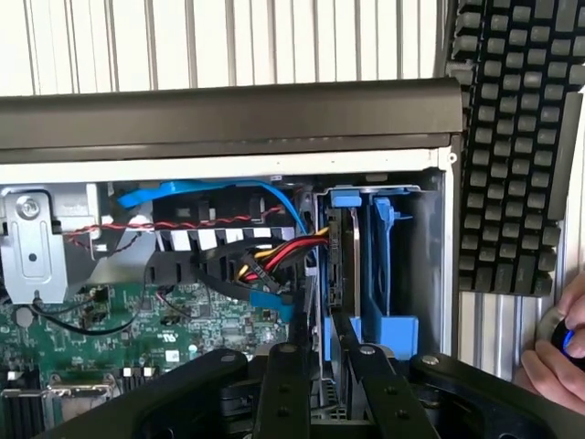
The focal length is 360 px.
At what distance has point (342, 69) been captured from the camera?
0.35 meters

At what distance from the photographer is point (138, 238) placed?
361 mm

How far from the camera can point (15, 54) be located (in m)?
0.36

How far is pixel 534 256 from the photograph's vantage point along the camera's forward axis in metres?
0.33

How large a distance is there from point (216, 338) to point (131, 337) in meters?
0.09

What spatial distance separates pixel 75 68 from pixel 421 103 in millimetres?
348

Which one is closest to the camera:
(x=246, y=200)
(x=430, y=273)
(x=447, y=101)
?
(x=447, y=101)

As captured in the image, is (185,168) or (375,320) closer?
(185,168)

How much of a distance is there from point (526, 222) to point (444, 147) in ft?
0.65

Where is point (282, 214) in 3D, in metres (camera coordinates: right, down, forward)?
(-0.007, -0.006, 0.258)

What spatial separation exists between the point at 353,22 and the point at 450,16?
0.292 feet

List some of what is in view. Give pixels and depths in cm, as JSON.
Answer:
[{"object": "disk", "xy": [340, 265], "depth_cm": 21.1}, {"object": "blue drive cage", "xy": [397, 335], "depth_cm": 21.0}]

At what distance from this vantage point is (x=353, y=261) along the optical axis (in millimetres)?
211

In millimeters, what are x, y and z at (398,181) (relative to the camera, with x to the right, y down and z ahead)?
(59, -24, 202)

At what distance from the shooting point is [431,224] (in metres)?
0.22

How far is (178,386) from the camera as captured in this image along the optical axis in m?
0.09

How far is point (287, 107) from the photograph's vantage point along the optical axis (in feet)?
0.60

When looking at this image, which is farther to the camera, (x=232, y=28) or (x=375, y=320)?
(x=232, y=28)
